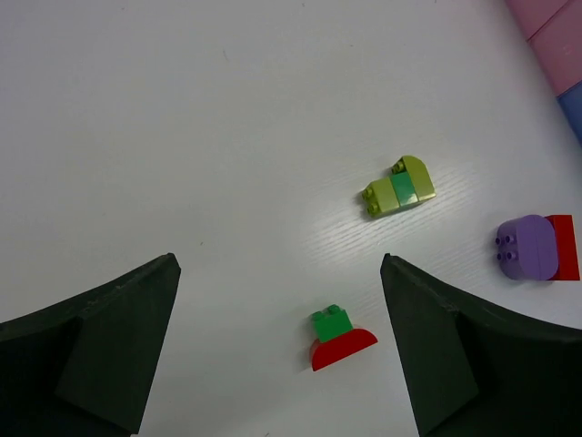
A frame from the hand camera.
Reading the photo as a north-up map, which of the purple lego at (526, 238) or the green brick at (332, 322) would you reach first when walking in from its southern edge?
the green brick

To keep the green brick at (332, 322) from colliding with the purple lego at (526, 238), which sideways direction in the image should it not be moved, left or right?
right

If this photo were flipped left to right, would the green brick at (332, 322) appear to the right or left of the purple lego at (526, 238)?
right

